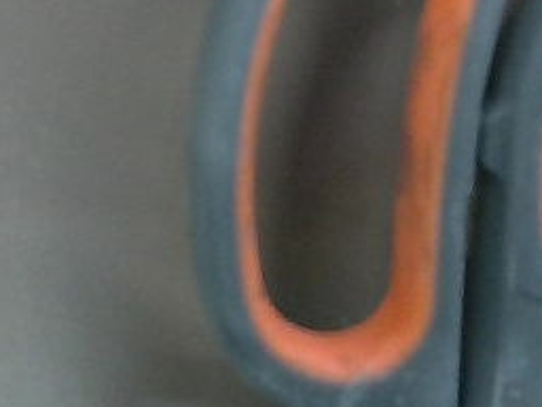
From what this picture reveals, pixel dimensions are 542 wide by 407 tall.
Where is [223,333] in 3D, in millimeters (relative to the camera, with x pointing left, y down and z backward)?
(6, 16, -127)

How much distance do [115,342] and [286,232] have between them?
0.030 metres

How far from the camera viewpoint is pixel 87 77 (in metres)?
0.137

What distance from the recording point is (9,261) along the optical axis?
144 mm

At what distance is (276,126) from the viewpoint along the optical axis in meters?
0.135

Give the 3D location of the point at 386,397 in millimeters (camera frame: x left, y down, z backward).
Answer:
(-14, 23, -118)

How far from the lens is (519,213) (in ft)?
0.388

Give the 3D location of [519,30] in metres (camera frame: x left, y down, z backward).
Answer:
(-0.031, -0.021, -0.119)

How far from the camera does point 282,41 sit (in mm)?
130

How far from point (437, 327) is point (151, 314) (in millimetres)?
46

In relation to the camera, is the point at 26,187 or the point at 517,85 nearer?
the point at 517,85

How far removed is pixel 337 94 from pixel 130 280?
4.0 centimetres

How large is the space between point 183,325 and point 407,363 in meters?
0.040

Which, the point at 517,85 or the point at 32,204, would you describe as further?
the point at 32,204

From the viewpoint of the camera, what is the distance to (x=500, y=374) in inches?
4.75

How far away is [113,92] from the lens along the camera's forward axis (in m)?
0.137

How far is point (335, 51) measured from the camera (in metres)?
0.133

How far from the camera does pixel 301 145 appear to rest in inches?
5.38

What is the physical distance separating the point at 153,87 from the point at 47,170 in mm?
19

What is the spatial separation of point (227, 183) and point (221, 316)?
17 mm
